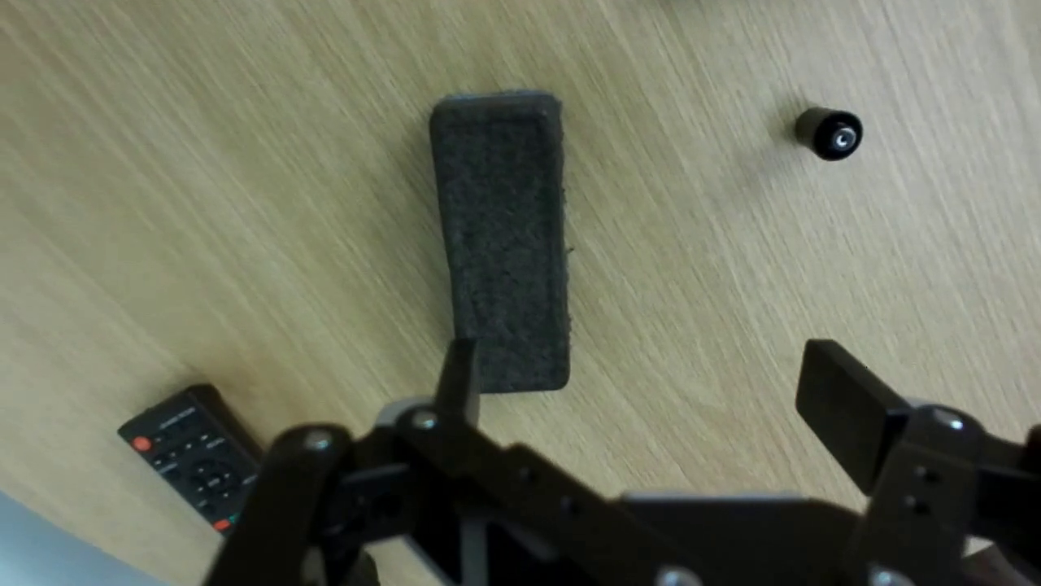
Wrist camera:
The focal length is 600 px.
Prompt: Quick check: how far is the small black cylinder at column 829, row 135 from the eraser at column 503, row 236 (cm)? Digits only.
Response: 12.6

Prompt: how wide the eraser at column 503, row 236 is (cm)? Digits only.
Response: 4.8

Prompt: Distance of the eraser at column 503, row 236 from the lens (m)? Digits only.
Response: 0.240

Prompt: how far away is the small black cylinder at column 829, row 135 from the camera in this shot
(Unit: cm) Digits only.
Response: 21.8

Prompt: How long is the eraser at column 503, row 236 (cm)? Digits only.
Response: 12.8

